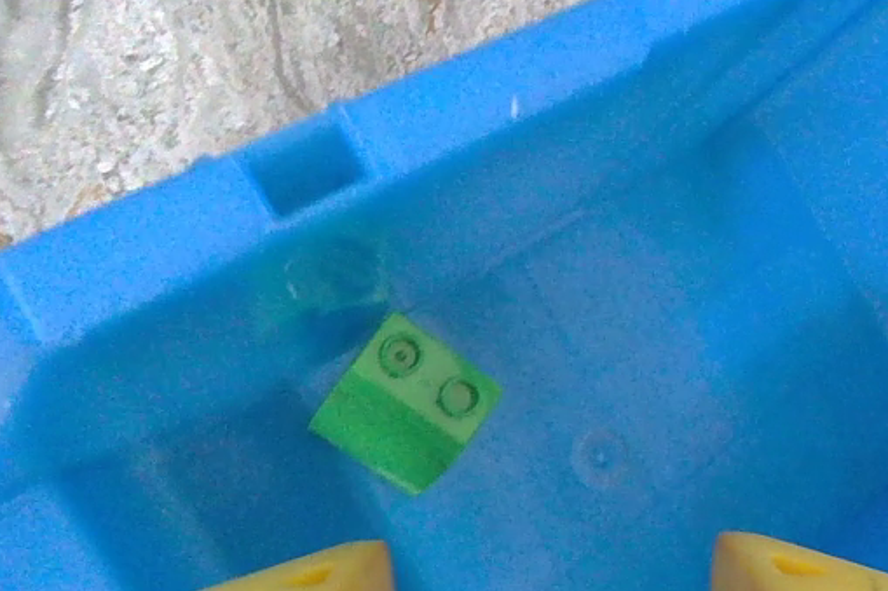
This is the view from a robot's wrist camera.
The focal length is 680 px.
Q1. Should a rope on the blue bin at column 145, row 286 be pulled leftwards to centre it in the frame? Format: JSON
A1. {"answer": "no"}

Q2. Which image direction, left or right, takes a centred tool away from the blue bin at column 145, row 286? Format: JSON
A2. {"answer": "right"}

